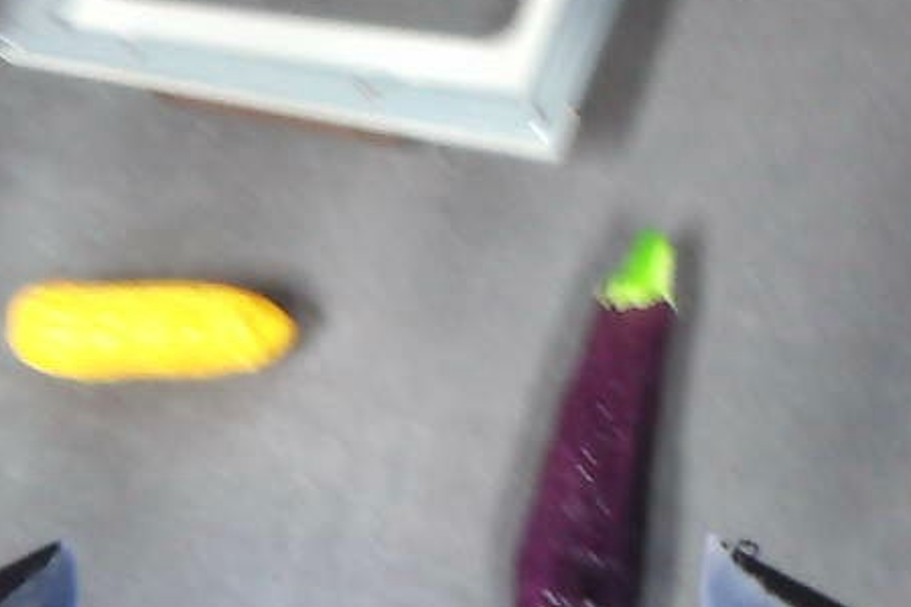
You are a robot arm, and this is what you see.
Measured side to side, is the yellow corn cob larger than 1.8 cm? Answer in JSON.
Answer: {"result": true}
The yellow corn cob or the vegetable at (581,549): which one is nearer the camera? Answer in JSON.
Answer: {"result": "vegetable"}
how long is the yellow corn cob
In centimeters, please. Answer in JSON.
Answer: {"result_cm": 13.2}
